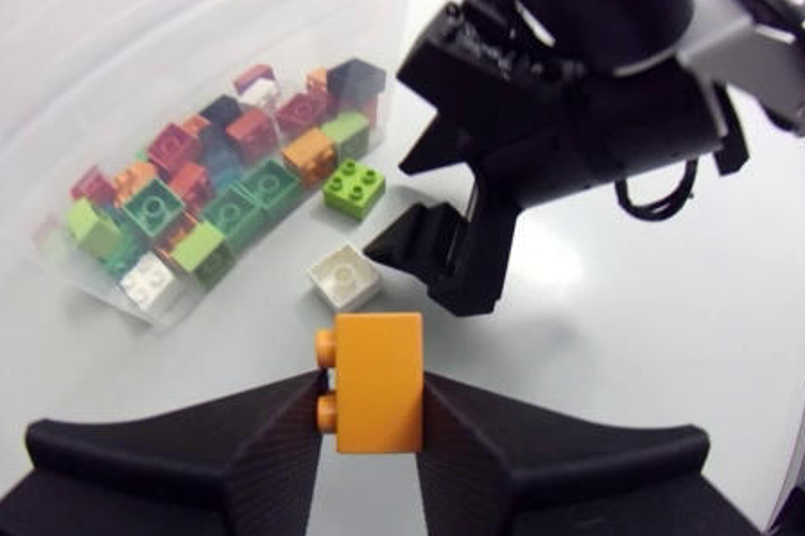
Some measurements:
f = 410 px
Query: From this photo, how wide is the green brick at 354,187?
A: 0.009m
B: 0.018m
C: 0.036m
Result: C
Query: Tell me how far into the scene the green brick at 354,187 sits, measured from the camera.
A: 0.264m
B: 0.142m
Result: A
